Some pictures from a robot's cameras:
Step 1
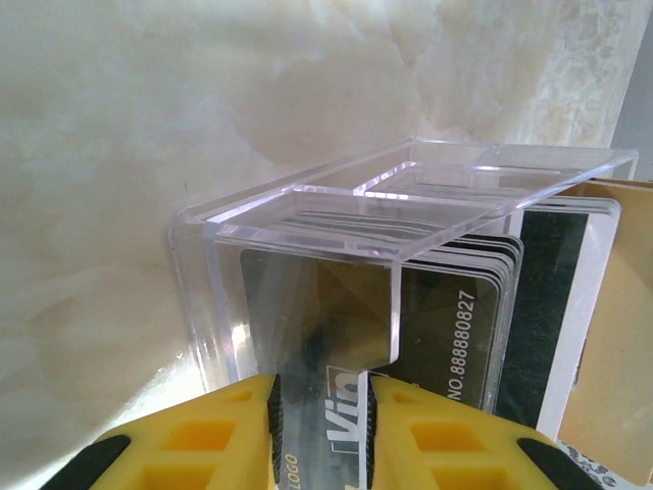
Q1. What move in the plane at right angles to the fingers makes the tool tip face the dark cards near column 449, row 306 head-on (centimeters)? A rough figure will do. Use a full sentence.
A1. The in-plane displacement between the gripper axis and the dark cards near column 449, row 306 amounts to 2 cm right and 3 cm up.

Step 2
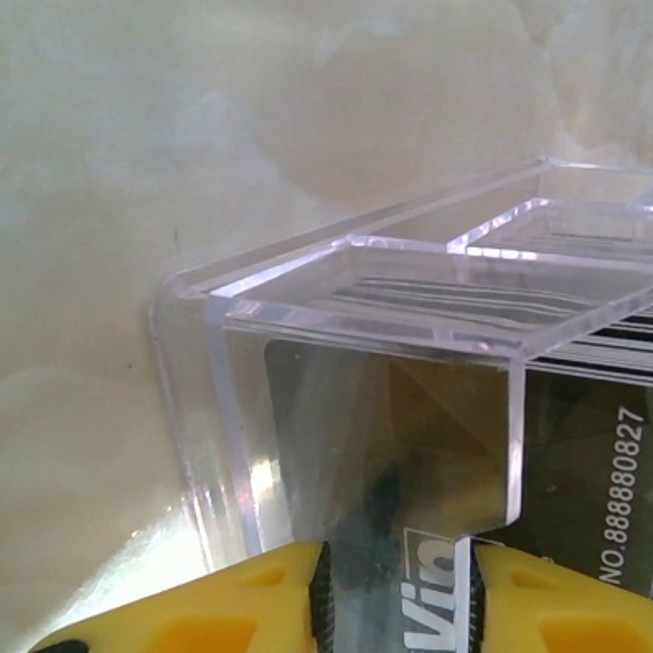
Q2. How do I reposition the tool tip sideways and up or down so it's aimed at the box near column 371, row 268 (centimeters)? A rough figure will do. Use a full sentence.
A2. The end effector points straight at the box near column 371, row 268 after shifting 0 cm left and 4 cm up.

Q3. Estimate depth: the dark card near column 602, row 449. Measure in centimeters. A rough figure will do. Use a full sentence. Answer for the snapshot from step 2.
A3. The distance from the camera to the dark card near column 602, row 449 is 8 cm.

